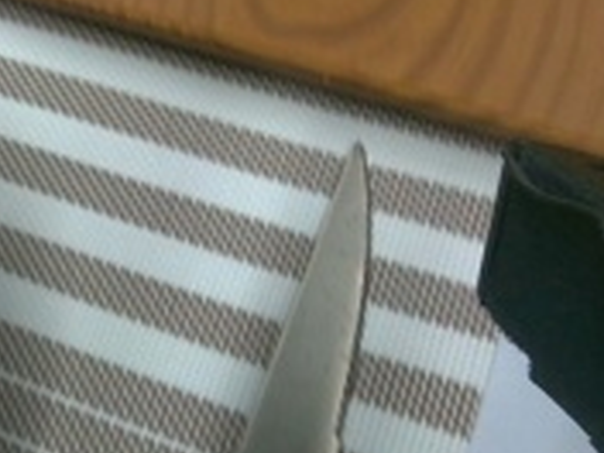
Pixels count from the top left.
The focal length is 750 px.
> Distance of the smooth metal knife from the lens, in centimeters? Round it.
The depth is 17 cm.
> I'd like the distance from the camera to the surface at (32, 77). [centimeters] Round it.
Roughly 19 cm.
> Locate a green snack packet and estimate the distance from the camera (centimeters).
I'd need a view that shows the green snack packet, and this one doesn't.
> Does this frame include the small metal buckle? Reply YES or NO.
NO
